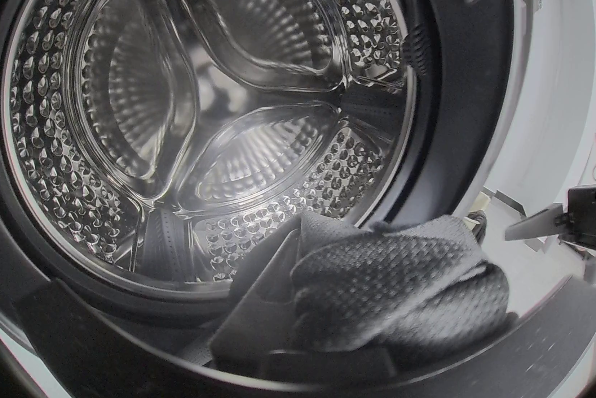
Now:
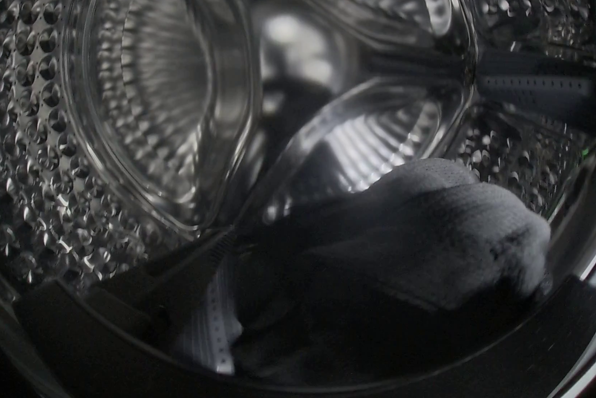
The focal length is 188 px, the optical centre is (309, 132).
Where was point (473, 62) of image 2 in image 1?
[343, 90]
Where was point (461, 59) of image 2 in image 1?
[332, 90]
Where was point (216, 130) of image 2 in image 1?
[174, 131]
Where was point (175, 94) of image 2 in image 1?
[147, 106]
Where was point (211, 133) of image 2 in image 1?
[170, 133]
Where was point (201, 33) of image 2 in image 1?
[166, 72]
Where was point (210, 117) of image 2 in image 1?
[171, 123]
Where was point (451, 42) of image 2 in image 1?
[329, 77]
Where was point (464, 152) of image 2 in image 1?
[332, 148]
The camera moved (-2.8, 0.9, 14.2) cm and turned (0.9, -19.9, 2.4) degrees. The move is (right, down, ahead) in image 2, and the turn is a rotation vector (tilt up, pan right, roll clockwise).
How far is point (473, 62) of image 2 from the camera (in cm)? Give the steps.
In image 1: (343, 90)
Lens distortion: too large to triangulate
Depth ≈ 19.4 cm
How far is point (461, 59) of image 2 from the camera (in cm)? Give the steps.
In image 1: (332, 90)
Lens distortion: too large to triangulate
Depth ≈ 19.6 cm
